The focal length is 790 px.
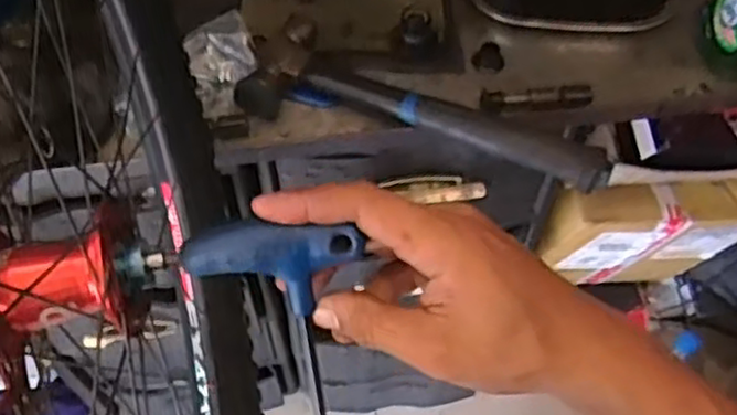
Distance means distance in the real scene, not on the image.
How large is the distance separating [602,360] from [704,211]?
90.9 cm

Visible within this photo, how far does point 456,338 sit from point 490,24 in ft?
1.855

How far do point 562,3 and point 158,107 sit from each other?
694 mm

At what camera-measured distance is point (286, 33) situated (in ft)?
2.581

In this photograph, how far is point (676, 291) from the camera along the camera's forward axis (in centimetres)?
142.9

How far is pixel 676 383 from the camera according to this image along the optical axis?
0.368 meters

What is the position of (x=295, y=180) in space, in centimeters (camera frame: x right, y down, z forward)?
(-8.1, -2.9, 84.5)

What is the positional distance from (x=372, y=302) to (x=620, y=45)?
572 millimetres

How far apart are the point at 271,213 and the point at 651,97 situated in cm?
55.0

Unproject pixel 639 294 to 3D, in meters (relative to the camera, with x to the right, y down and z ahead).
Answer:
(0.467, 0.150, 1.445)

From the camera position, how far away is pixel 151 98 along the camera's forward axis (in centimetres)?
64.2

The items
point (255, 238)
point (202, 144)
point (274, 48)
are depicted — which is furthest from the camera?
point (274, 48)

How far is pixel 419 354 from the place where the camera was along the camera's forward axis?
0.358 m

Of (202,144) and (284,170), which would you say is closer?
(202,144)

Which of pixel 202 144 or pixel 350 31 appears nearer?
pixel 202 144

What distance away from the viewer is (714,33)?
797mm

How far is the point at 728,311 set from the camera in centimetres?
133.9

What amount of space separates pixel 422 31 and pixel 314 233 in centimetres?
49.3

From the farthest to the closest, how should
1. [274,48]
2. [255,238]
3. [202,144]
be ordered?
[274,48]
[202,144]
[255,238]

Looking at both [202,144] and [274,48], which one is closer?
[202,144]

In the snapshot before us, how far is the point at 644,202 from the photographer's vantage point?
45.02 inches

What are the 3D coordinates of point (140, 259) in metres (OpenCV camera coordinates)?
(-0.109, 0.025, 0.371)

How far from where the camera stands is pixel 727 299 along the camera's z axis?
1.336 m
